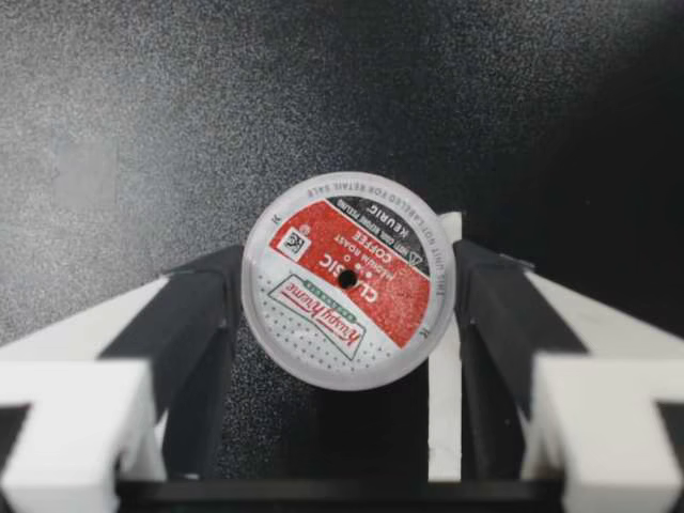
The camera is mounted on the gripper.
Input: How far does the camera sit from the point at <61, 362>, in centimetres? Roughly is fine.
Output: Roughly 7cm
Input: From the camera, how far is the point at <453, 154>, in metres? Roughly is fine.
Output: Roughly 0.19m
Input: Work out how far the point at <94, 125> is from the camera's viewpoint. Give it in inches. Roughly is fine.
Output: Roughly 8in
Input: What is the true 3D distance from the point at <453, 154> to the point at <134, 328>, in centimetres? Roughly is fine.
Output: Roughly 13cm
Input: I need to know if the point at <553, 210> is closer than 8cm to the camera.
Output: No
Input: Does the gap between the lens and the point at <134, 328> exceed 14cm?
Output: No
